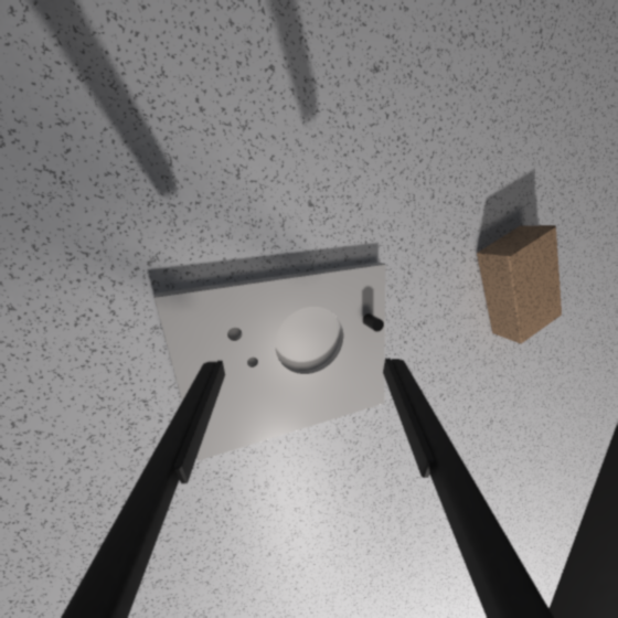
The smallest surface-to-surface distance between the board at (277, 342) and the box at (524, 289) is 0.08 m.
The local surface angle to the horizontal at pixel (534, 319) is 0°.
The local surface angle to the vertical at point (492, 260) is 0°.
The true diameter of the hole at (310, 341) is 0.04 m.
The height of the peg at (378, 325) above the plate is 0.01 m.
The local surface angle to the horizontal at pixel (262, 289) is 0°.
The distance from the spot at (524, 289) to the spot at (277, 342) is 0.17 m.
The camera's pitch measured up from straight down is 25°.
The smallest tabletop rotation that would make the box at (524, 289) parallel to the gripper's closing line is 64°.
